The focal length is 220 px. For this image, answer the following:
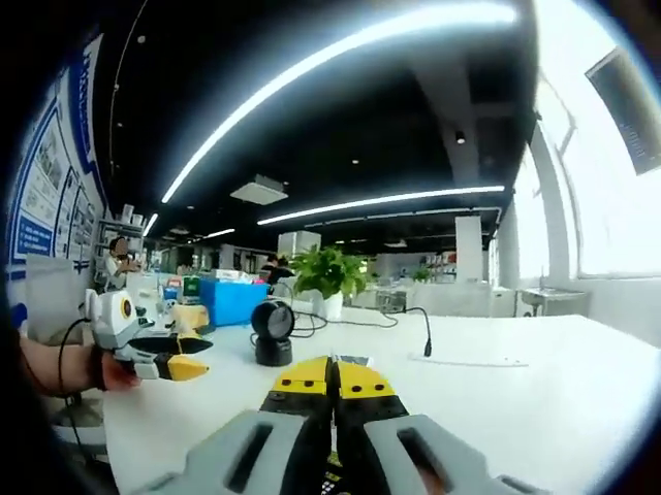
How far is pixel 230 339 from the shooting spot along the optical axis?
1.674ft

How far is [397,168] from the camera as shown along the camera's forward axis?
331.5 cm

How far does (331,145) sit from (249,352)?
3000 millimetres

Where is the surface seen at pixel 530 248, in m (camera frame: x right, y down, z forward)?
(2.928, -0.100, 2.504)

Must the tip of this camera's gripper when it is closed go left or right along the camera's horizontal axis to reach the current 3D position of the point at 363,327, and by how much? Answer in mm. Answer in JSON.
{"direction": "right", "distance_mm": 62}

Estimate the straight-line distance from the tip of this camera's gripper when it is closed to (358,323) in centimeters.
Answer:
75.4

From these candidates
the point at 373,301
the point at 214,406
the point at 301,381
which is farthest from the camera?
the point at 373,301

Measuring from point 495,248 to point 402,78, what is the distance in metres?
5.212

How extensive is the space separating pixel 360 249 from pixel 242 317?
197.93 inches

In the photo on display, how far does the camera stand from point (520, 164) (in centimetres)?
247.9

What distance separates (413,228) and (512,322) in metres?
5.020

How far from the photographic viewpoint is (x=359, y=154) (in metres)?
3.021

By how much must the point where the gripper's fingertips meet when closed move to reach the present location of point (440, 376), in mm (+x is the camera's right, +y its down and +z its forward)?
(173, 178, 212)

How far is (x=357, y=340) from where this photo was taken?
60.5 cm

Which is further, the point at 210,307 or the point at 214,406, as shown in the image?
the point at 210,307

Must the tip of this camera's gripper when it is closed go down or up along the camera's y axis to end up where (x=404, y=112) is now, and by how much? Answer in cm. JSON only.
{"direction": "up", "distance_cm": 172.2}

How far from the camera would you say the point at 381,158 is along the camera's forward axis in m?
3.093

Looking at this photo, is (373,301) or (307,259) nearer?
(307,259)

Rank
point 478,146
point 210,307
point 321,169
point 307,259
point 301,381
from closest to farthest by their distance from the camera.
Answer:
point 301,381 < point 210,307 < point 307,259 < point 478,146 < point 321,169

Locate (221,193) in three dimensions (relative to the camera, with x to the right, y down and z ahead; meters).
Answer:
(-2.642, -1.328, 4.104)

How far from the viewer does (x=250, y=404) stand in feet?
0.781

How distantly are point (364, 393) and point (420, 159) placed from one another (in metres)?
3.497

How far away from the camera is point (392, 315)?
1.008 meters

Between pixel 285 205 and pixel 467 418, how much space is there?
198.98 inches

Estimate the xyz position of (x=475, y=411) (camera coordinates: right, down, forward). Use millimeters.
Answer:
(185, 221, 204)

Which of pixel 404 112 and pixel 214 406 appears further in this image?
pixel 404 112

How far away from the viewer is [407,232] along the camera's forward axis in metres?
5.511
